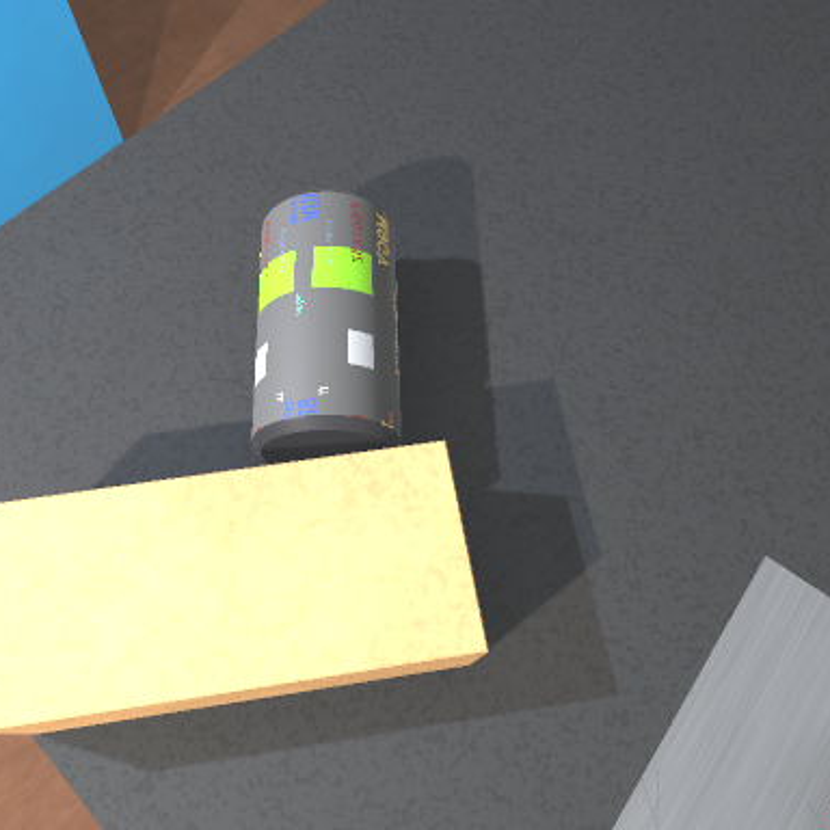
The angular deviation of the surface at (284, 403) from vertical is 59 degrees.
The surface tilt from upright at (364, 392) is 59 degrees.
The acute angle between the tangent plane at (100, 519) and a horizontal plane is 0 degrees.
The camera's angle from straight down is 23 degrees.
